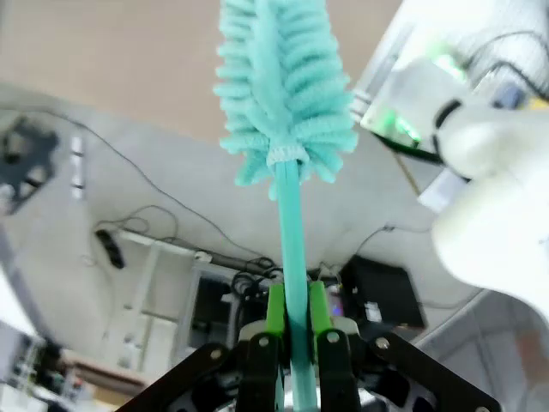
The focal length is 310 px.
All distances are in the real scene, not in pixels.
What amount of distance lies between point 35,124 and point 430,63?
5.990 ft

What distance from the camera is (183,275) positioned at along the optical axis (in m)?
2.00

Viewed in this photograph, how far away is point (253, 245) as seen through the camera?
1865 millimetres

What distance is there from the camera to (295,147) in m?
0.13

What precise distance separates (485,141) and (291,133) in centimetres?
32.1

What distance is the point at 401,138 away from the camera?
1.902 feet

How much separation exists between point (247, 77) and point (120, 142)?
4.954 feet

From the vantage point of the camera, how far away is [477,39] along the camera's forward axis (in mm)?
452

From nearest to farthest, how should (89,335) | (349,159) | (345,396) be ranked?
(345,396) → (349,159) → (89,335)

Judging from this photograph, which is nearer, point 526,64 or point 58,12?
point 58,12

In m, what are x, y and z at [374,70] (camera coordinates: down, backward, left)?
(-0.258, -0.514, -0.179)

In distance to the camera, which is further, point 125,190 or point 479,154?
point 125,190

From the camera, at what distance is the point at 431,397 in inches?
2.82

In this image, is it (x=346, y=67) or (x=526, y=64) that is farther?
(x=526, y=64)

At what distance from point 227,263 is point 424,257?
4.410 feet

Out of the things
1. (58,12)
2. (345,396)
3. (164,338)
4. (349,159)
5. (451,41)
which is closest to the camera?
(345,396)

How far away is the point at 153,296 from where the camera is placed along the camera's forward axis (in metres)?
2.17

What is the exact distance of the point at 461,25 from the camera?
0.44 m

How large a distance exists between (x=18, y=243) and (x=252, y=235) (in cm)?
196.5

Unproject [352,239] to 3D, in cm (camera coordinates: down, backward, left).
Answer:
(16.9, -185.2, -46.0)

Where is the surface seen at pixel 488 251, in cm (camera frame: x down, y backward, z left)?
(4.0, -26.3, -21.4)

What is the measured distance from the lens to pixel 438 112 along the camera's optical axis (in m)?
0.39

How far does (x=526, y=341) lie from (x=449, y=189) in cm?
220.3
